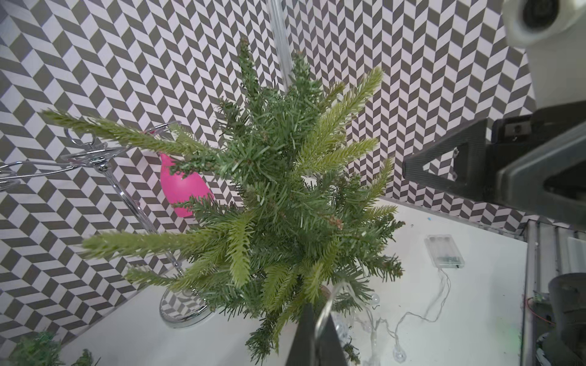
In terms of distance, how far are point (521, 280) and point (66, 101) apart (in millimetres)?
902

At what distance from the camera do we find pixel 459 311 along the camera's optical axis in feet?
1.148

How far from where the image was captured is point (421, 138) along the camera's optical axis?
0.532 m

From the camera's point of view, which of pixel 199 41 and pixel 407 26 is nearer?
pixel 407 26

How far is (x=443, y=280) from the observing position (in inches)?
15.50

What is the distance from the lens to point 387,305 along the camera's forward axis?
37.6 centimetres

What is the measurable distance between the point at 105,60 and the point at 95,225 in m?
0.329

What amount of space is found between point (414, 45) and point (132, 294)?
89.1cm

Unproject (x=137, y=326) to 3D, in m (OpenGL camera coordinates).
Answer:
(-0.339, -0.274, -0.426)

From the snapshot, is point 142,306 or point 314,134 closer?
point 314,134

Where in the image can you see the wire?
(325, 313)

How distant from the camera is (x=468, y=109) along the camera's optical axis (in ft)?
1.450

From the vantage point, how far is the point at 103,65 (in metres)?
0.409

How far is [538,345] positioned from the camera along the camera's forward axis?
0.927 ft

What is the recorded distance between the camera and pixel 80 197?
16.89 inches

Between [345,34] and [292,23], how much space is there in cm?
18.8

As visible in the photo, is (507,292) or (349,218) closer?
(349,218)

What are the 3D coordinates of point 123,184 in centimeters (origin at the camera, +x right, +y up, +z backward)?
(-41.1, 0.4, -47.7)
